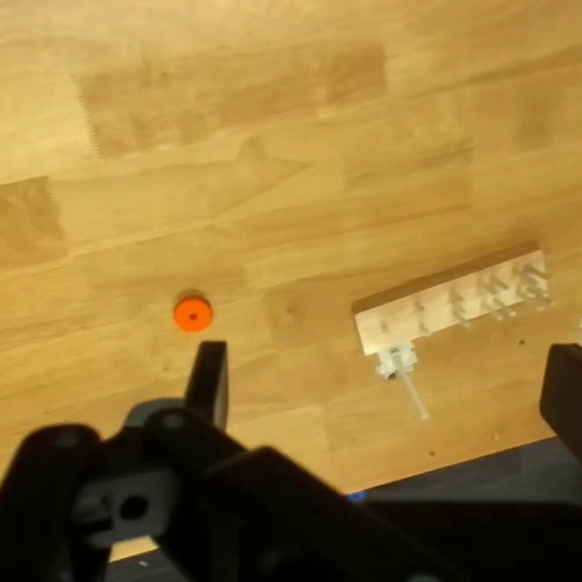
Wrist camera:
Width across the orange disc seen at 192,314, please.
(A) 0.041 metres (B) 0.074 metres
(A)
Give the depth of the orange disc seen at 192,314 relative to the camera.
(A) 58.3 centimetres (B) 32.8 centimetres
(A)
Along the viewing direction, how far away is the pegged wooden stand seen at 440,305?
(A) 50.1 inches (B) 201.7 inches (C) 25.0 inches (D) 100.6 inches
(C)
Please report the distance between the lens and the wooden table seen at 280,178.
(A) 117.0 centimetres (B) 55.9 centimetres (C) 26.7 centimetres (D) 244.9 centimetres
(B)
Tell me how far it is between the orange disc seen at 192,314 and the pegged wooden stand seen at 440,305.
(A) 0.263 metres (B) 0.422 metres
(A)
